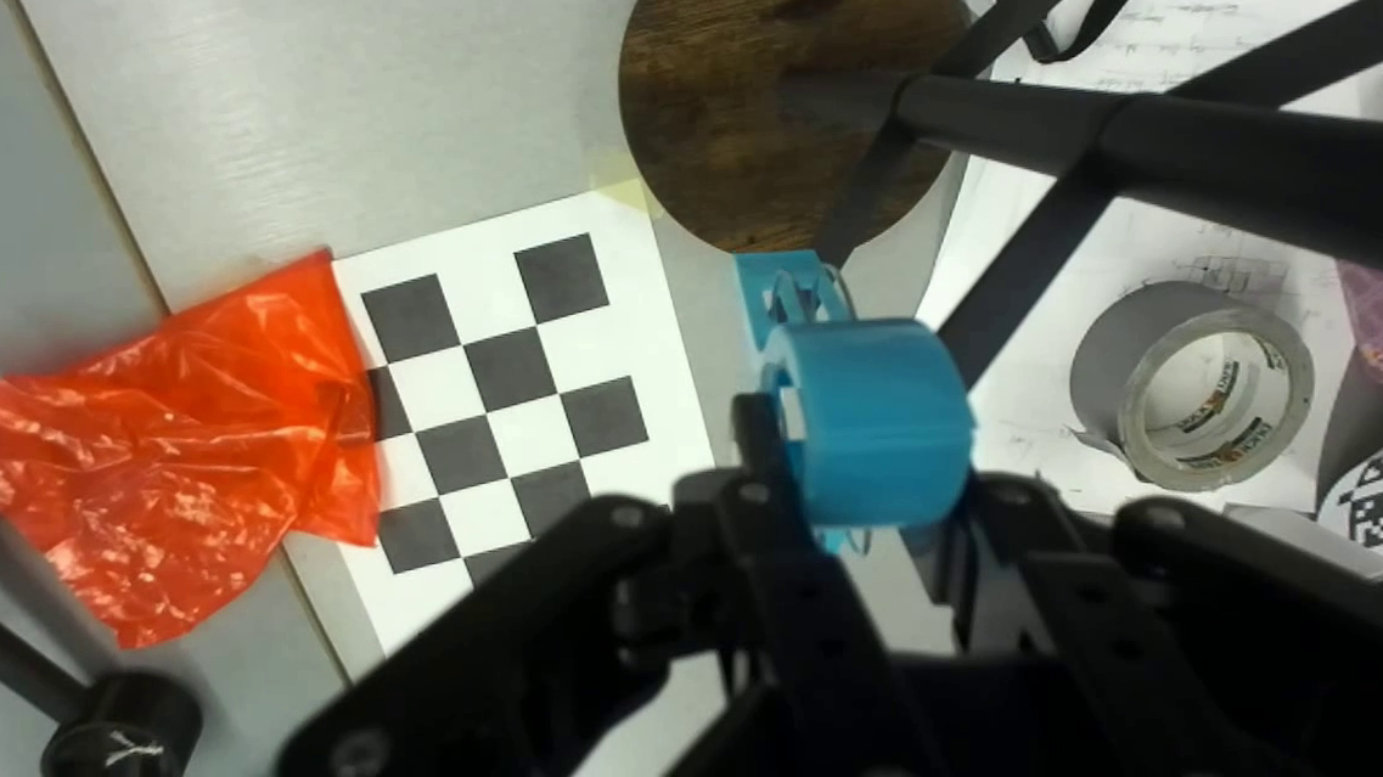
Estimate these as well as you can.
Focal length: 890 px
Tell me the width of the orange-red plastic bag seen at [209, 450] in the real world. Answer in m.
Answer: 0.18 meters
Which is further off, the checkerboard sheet seen at [512, 388] or the light-blue peg seen at [883, 426]?
Answer: the checkerboard sheet
Work out how far the light-blue peg seen at [883, 426] is from the orange-red plastic bag seen at [209, 450]. Answer in m.
Answer: 0.41 meters
